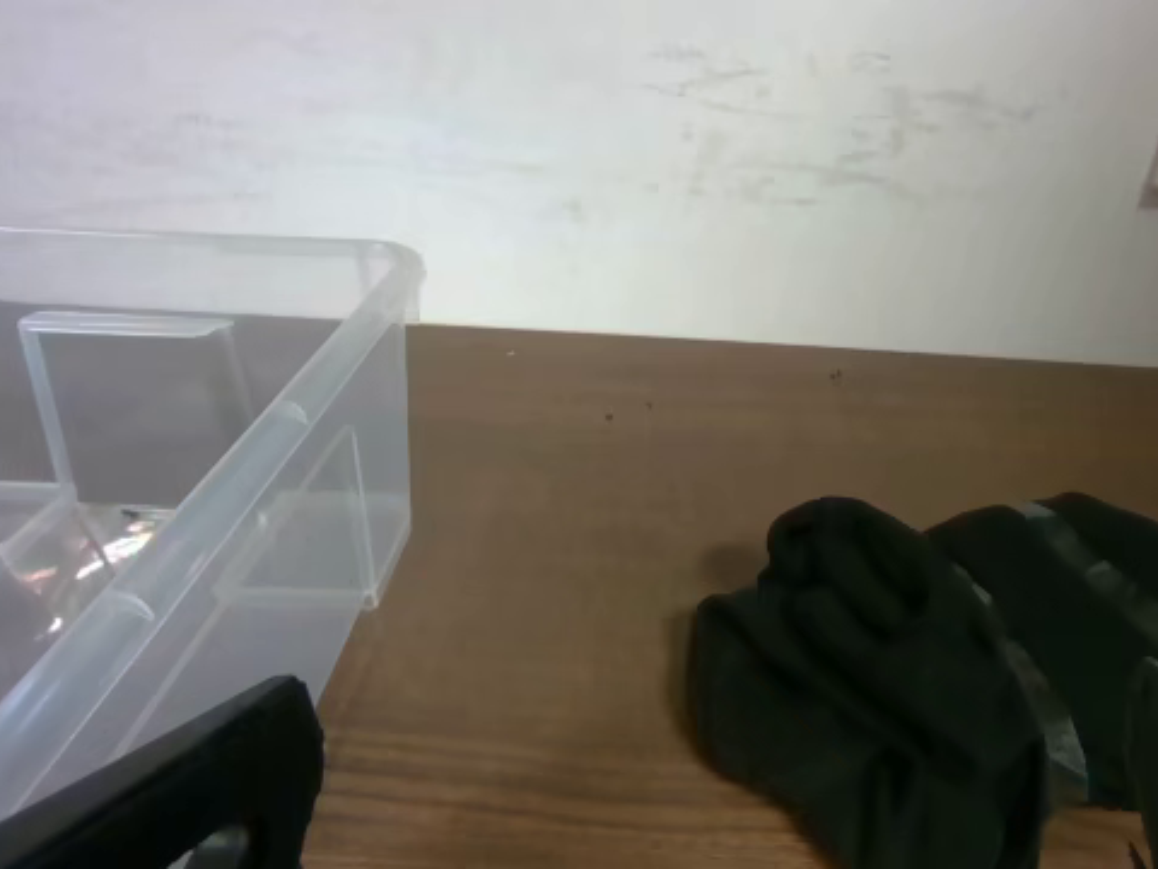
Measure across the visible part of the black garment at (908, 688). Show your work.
Physical span ≈ 9.6 cm
Edges: (796, 816), (981, 606)
Apparent span = √((981 − 796)² + (816 − 606)²) = 280 px
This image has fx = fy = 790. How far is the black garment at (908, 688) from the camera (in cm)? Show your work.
Depth = focal length × physical span / apparent span = 790 × 9.6 / 280 = 27.1 cm
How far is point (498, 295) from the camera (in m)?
0.617
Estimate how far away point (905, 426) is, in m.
0.521
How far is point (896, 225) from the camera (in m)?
0.583
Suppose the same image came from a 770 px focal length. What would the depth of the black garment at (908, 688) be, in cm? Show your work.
Depth = focal length × physical span / apparent span = 770 × 9.6 / 280 = 26.4 cm
